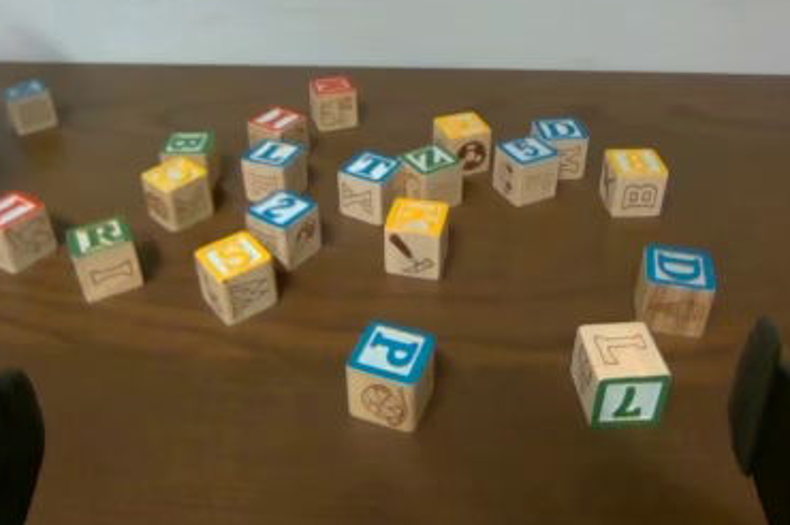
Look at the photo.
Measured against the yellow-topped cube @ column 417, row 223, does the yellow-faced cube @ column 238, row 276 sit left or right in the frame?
left

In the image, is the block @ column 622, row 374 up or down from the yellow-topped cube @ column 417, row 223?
down

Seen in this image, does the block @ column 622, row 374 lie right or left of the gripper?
right

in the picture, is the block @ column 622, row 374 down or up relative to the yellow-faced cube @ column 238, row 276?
down

